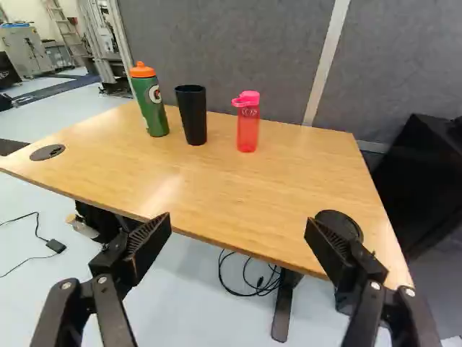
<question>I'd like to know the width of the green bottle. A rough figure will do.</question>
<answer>7 centimetres.</answer>
